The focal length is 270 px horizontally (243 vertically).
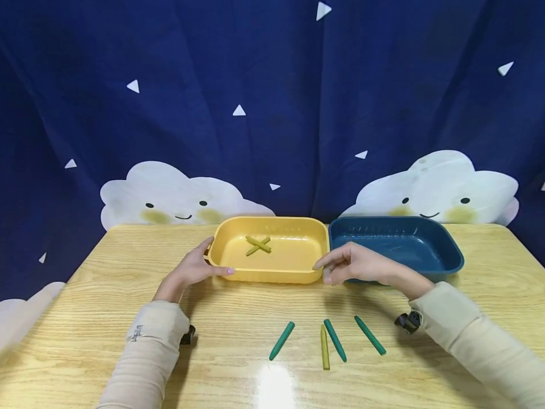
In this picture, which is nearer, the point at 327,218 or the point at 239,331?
the point at 239,331

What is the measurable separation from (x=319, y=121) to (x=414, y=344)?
444 mm

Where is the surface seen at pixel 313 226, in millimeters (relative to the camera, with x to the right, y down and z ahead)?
(97, 59, 646)

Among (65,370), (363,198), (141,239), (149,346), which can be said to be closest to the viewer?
(149,346)

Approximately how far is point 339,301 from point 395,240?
0.713 feet

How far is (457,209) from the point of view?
2.073 feet

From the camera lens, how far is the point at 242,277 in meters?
0.548

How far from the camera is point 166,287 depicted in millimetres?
434

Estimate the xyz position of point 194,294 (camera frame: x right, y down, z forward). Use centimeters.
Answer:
(-15.6, 19.9, 54.5)

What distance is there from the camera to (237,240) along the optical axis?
0.636 meters

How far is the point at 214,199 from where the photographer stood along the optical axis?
2.124ft

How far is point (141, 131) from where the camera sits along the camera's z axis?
0.516m

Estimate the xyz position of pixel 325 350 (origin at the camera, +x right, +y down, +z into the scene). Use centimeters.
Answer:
(8.6, 26.4, 44.3)

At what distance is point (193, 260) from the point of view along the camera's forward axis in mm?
483

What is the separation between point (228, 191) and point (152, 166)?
17.0 centimetres

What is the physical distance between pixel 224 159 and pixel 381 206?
0.375 m

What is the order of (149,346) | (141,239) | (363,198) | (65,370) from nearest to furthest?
(149,346), (65,370), (363,198), (141,239)

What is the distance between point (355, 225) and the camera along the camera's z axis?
62.2 centimetres

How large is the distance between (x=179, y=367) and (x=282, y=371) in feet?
0.542

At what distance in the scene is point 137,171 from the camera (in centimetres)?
58.9

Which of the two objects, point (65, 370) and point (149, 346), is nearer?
point (149, 346)

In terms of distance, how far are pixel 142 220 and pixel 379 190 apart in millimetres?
596

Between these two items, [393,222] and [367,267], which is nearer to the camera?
[367,267]
